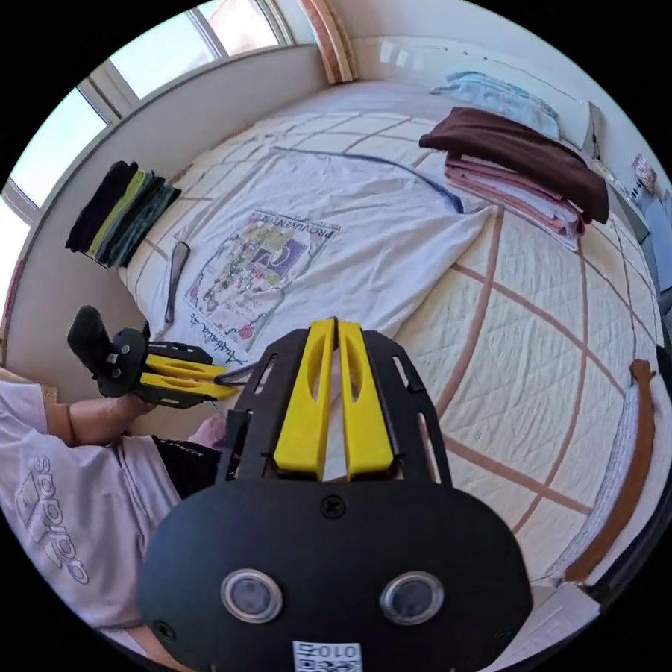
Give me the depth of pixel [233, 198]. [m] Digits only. 0.395
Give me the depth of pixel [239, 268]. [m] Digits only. 0.292
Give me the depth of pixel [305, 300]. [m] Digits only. 0.245
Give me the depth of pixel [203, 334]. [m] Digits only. 0.271
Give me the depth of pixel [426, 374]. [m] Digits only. 0.195
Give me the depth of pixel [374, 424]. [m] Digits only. 0.068
